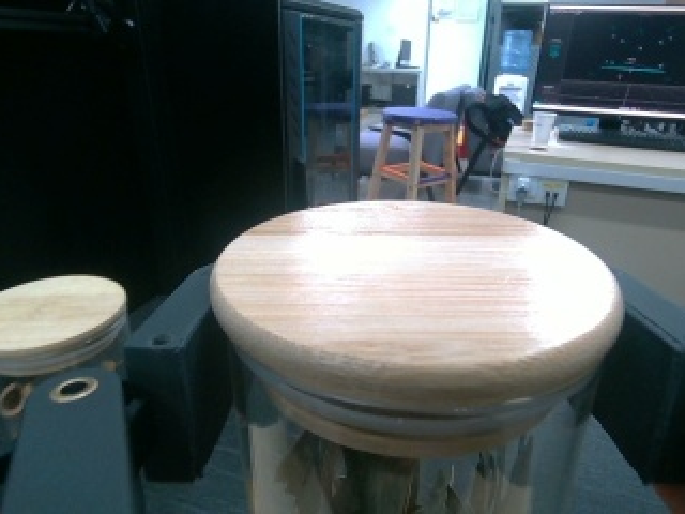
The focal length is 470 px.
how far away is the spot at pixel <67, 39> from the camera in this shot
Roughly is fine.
Roughly 1.11 metres.
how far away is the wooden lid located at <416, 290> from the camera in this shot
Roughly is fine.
Roughly 0.07 metres.
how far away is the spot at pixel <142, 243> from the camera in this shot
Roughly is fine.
Roughly 1.50 metres.
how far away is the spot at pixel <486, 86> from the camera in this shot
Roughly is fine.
Roughly 3.64 metres.
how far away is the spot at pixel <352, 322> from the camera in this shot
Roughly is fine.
Roughly 0.06 metres.
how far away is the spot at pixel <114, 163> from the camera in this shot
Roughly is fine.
Roughly 1.32 metres.
